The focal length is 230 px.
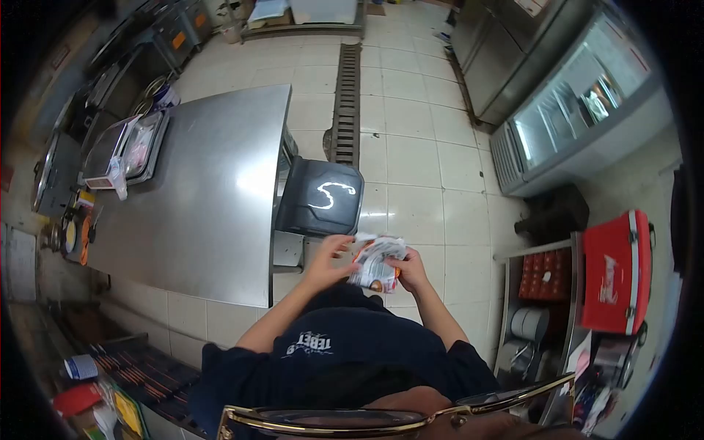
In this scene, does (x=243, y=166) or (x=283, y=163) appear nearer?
(x=243, y=166)

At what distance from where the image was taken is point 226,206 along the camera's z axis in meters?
0.561

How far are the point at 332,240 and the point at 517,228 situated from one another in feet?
4.987

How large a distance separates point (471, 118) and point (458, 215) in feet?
2.943

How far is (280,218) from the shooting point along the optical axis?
2.968 feet

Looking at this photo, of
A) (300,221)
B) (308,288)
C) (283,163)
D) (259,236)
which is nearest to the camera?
(308,288)

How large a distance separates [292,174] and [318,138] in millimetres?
680

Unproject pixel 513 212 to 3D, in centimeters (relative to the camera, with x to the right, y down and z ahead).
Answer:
(132.7, -7.5, 139.9)

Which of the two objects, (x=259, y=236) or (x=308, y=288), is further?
(x=259, y=236)

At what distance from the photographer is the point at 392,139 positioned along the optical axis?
1495mm

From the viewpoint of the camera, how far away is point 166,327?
1.186m

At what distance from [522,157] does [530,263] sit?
2.356 ft

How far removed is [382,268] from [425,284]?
10.1 cm

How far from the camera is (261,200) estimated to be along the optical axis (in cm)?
55.3

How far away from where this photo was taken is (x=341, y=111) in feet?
5.070

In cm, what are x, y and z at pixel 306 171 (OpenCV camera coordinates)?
(-15.6, -21.0, 92.0)

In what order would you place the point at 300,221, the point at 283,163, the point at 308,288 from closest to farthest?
1. the point at 308,288
2. the point at 300,221
3. the point at 283,163

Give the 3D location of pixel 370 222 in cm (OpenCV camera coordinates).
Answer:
(16.9, 0.2, 140.1)

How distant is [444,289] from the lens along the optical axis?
1287 mm

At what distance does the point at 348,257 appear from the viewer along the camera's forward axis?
1.618 feet

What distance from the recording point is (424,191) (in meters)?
1.458

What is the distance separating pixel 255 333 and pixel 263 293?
15.3 centimetres

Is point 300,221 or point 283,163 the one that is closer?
point 300,221
